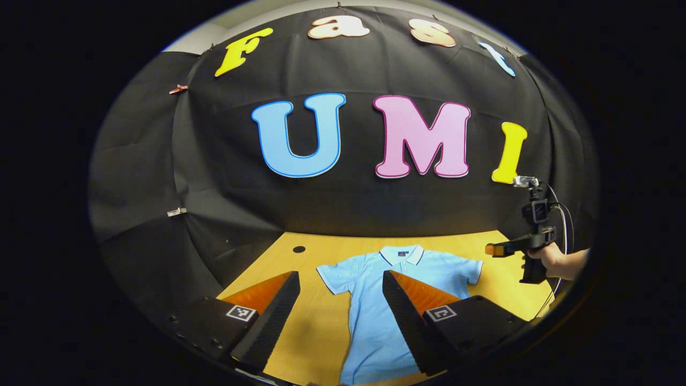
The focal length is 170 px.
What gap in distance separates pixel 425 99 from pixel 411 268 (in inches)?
24.67

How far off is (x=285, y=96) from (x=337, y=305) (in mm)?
740

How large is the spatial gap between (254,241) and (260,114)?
624 mm

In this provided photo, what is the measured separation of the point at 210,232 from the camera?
0.574 meters

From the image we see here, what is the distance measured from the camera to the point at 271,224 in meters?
0.735

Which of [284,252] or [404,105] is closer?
[404,105]

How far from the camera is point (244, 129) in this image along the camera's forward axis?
51.7cm

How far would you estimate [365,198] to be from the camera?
1.988 ft

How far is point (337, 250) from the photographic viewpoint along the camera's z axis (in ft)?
2.105

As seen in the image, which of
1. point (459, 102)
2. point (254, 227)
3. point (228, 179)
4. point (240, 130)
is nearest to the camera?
point (459, 102)

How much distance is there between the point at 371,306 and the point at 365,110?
0.633 meters

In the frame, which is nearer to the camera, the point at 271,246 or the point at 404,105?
the point at 404,105

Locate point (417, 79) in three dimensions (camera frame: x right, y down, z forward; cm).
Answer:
(23.5, -44.6, 41.0)

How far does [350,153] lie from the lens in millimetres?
530

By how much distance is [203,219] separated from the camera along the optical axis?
1.785 ft

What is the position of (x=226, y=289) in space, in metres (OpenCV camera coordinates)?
(-0.384, 0.336, 0.375)

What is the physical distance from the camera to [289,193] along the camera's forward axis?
2.038 feet

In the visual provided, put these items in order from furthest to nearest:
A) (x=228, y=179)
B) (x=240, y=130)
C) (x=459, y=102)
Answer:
(x=228, y=179) > (x=240, y=130) > (x=459, y=102)

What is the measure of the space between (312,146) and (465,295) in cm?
70.7

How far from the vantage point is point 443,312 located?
6.1 cm

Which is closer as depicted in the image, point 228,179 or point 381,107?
point 381,107

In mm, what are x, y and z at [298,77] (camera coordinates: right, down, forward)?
(-165, -462, 438)

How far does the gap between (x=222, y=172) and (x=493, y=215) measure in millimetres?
1226
